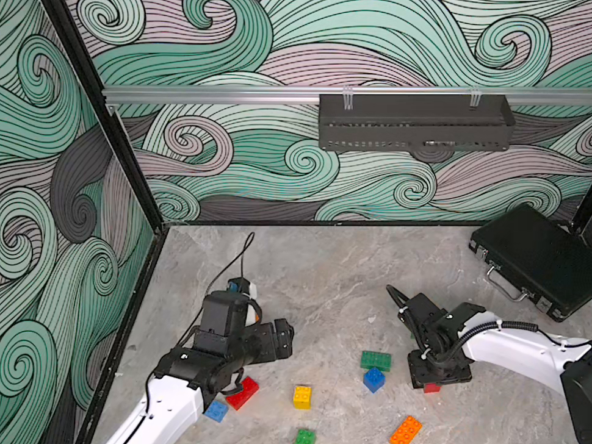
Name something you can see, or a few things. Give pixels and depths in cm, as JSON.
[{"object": "yellow square lego brick", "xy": [303, 396], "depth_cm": 88.0}, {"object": "green square lego brick", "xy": [304, 441], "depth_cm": 82.1}]
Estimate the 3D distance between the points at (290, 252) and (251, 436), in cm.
48.4
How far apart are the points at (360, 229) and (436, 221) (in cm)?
22.7
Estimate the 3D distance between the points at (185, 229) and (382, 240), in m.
0.547
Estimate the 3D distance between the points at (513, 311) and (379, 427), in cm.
43.0
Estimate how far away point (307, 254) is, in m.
1.178
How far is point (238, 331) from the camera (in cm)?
64.8
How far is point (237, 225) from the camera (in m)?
1.242
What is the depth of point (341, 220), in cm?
126.9
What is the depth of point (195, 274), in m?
1.133
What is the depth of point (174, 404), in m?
0.520
